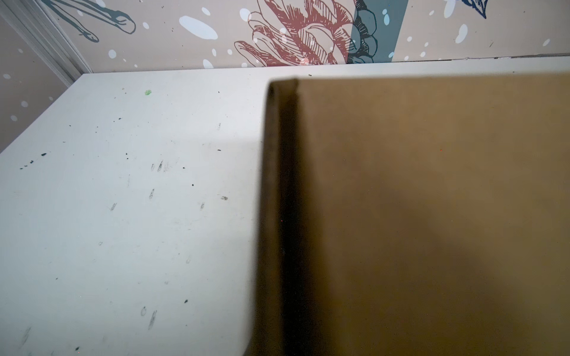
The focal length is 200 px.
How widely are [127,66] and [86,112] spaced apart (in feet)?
0.505

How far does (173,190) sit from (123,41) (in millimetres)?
347

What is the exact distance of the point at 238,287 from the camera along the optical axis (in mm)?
171

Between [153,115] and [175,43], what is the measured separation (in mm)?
169

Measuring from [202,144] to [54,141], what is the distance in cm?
21.6

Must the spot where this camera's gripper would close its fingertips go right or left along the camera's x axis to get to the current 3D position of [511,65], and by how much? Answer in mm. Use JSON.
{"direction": "right", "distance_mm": 387}

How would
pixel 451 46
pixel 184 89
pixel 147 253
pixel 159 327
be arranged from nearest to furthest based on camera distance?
pixel 159 327, pixel 147 253, pixel 184 89, pixel 451 46

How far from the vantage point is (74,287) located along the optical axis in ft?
0.578

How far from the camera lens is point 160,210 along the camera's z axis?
21.5cm

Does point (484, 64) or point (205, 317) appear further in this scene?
point (484, 64)

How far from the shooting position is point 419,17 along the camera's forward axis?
34.9 centimetres

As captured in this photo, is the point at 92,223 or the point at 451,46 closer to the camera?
the point at 92,223

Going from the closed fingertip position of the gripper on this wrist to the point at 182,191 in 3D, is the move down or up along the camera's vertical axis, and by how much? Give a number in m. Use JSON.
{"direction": "up", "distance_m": 0.032}

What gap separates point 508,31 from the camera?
0.361 meters

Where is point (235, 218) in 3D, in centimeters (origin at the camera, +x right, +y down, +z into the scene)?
(-5.0, 4.3, 20.6)

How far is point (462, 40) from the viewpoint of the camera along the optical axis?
37.2 centimetres

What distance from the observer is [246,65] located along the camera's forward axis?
41.0 centimetres

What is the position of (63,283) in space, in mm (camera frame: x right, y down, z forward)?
(-196, 92, 179)

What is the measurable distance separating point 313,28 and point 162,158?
0.327 meters

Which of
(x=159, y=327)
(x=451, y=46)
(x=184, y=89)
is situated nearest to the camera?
(x=159, y=327)

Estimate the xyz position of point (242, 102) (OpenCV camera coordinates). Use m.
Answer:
(-0.064, -0.105, 0.315)

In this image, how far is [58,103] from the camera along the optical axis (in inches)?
13.21

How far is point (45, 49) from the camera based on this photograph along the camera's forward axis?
36.7 centimetres

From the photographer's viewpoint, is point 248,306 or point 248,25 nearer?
point 248,306

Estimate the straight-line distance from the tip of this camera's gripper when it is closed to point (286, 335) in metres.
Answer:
0.090

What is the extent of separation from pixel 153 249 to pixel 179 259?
0.100ft

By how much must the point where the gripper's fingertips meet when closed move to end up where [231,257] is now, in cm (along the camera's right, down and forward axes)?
(-4.8, 2.1, 9.1)
